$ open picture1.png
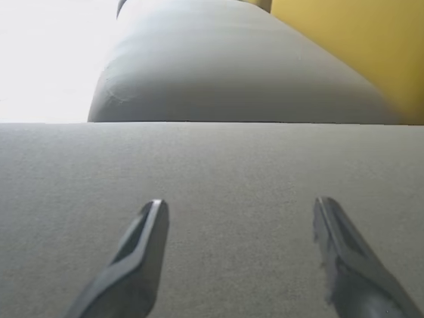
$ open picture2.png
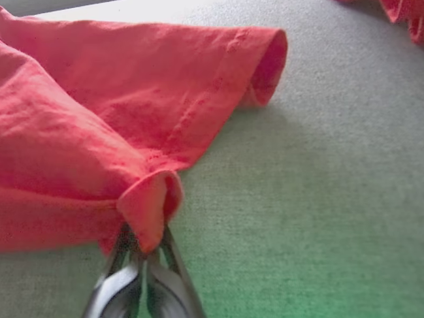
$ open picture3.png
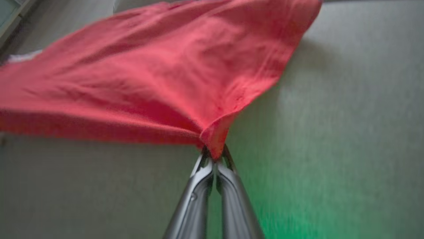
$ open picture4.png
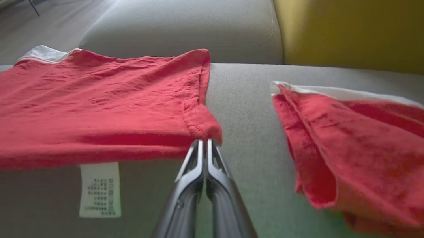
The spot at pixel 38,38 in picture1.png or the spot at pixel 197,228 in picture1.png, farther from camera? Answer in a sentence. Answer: Of the spot at pixel 38,38 in picture1.png and the spot at pixel 197,228 in picture1.png, the one with the larger depth is the spot at pixel 38,38 in picture1.png.
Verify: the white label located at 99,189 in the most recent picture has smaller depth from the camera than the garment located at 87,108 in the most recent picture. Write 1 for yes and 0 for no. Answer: 1
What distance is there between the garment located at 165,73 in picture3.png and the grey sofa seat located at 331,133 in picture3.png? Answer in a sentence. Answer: The direct distance between the garment located at 165,73 in picture3.png and the grey sofa seat located at 331,133 in picture3.png works out to 145 mm.
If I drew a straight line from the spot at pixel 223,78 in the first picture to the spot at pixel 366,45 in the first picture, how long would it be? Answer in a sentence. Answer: Measured point to point, the spot at pixel 223,78 in the first picture and the spot at pixel 366,45 in the first picture are 416 mm apart.
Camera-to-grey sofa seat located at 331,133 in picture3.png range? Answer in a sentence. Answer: The camera sees the grey sofa seat located at 331,133 in picture3.png at a depth of 98 mm.
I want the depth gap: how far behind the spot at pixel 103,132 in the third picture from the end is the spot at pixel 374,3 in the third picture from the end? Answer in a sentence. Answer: The depth of the spot at pixel 374,3 in the third picture from the end exceeds that of the spot at pixel 103,132 in the third picture from the end by 129 mm.
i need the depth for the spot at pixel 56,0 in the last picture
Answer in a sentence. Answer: The estimated depth of the spot at pixel 56,0 in the last picture from the camera is 2037 mm.
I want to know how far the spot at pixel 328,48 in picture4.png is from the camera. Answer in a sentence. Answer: The range from the camera to the spot at pixel 328,48 in picture4.png is 407 mm.
